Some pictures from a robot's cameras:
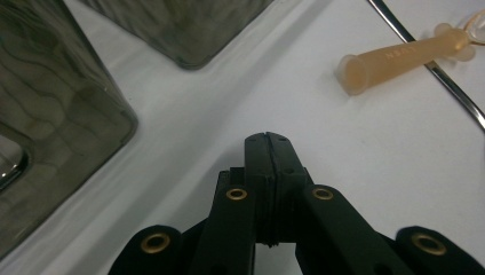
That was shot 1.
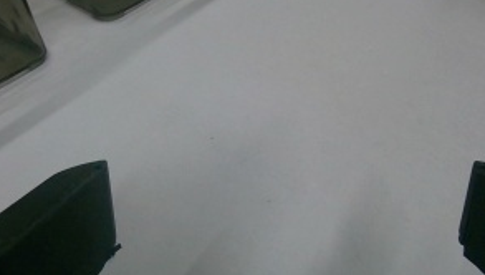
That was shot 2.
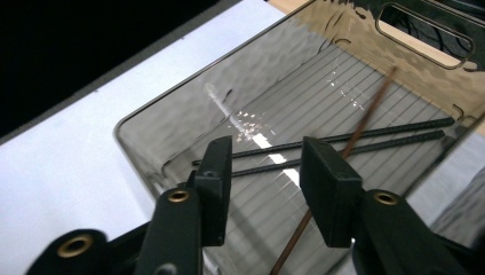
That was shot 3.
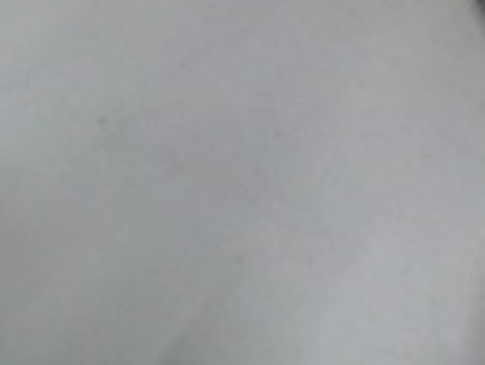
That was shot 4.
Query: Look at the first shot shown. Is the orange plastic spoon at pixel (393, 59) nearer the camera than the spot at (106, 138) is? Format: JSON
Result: {"result": false}
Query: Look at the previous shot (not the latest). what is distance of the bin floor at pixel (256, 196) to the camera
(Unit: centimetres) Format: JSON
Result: {"result_cm": 21.3}
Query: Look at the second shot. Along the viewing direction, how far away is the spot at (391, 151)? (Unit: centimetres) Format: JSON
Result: {"result_cm": 16.7}
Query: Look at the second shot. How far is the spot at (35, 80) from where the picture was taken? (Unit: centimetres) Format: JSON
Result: {"result_cm": 17.8}
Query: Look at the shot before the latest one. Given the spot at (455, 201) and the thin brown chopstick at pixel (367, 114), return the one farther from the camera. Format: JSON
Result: {"result": "thin brown chopstick at pixel (367, 114)"}
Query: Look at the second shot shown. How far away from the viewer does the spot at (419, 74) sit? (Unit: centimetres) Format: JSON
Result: {"result_cm": 20.4}
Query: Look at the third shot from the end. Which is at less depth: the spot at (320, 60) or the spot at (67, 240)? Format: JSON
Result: {"result": "spot at (67, 240)"}
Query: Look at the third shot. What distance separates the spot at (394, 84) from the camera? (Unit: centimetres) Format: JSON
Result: {"result_cm": 25.3}
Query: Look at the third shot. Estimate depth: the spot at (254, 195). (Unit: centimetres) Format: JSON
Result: {"result_cm": 21.4}
